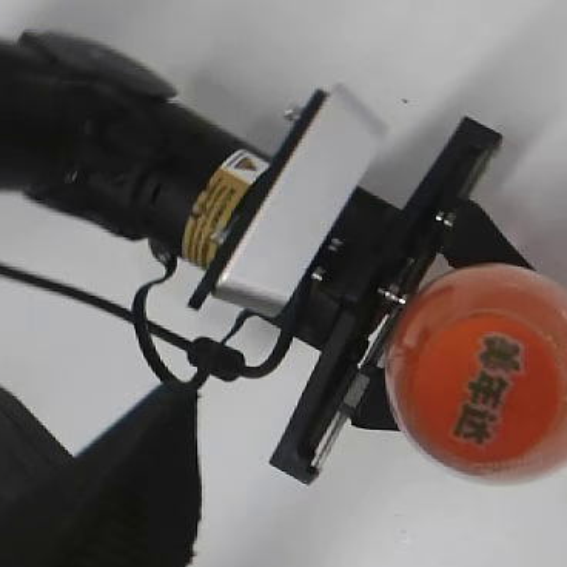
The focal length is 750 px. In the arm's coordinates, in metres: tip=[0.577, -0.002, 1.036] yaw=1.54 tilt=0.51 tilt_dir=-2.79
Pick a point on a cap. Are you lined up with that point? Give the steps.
Cap: at (495, 372)
Where the gripper would land: (417, 412)
Gap right in the image ≈ 0.016 m
Gap up in the image ≈ 0.008 m
Image right, in the arm's axes = (cos(yaw), sin(yaw)) = (cos(1.54), sin(1.54)) = (0.031, 1.000)
Image up, in the arm's axes = (-sin(yaw), cos(yaw)) = (-1.000, 0.031)
Move = gap right × image right + gap up × image up = 0.016 × (0.031, 1.000) + 0.008 × (-1.000, 0.031) = (-0.008, 0.016) m
Goal = tip + move = (0.577, -0.002) + (-0.008, 0.016) = (0.569, 0.014) m
Length of the move = √((-0.008)² + 0.016²) = 0.018 m
Lined up (within 0.02 m)? 0.018 < 0.02, so yes
